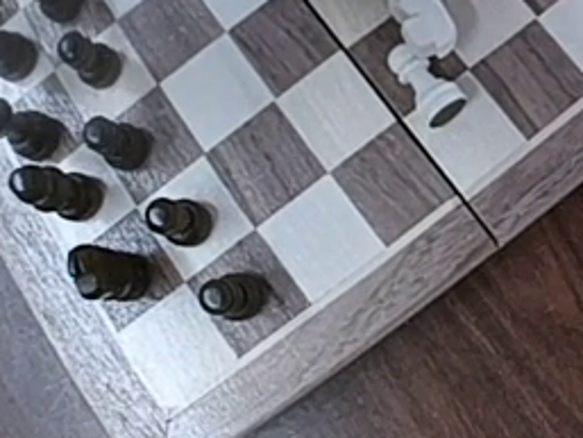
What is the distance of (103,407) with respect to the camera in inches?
10.09

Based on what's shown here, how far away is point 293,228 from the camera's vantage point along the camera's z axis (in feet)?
0.82

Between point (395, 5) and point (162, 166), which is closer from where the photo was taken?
point (395, 5)

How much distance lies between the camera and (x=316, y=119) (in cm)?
25.1

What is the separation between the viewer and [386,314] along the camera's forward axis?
24.0cm

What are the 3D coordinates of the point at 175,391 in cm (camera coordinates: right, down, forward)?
(-3.9, 5.7, 25.1)

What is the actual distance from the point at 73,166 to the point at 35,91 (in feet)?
0.11

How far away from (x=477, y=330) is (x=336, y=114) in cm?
8.8

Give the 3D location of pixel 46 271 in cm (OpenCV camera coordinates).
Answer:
(-8.7, 2.0, 26.5)

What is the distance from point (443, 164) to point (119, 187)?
0.11 metres

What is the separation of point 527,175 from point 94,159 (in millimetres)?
147

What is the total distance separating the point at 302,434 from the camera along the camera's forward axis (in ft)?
0.88

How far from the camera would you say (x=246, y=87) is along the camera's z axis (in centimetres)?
25.7

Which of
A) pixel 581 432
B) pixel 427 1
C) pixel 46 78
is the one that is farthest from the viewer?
pixel 46 78

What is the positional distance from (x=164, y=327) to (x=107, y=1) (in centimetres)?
11.8

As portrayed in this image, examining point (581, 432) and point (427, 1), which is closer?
point (427, 1)

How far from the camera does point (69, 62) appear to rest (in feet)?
0.80

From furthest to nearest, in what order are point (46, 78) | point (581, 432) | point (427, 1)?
point (46, 78)
point (581, 432)
point (427, 1)

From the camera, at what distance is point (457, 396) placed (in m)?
0.26

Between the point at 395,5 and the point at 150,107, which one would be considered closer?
the point at 395,5

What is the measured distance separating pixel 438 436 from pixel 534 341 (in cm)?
4.7

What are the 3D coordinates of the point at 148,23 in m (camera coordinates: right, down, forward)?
(-0.052, -0.068, 0.267)

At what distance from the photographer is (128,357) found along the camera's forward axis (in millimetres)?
256
